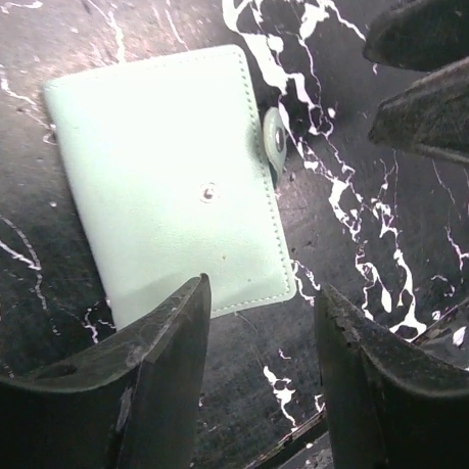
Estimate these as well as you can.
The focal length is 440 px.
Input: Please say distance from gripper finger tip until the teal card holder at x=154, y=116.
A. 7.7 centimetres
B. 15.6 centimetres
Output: A.
